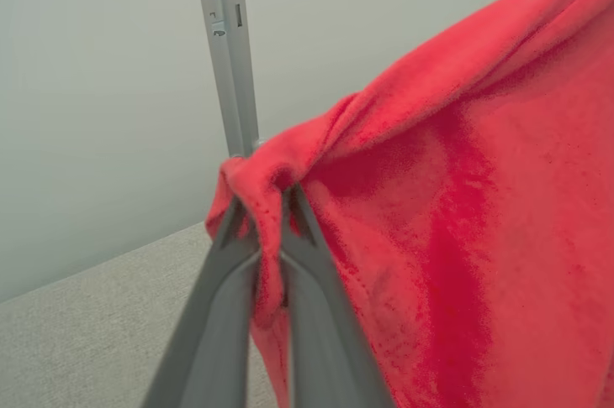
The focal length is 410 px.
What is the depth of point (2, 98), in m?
0.47
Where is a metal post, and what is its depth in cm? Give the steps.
Position in the image: (235, 100)
Opposite edges: (203, 16), (246, 10)
Size in the image = sqrt((246 - 203)^2 + (16 - 10)^2) = 43 px
Physical size: about 6.0 cm
Distance from the camera = focal length * physical size / size in the image = 410 * 6.0 / 43 = 57.2 cm
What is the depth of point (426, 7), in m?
0.67
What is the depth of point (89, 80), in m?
0.50
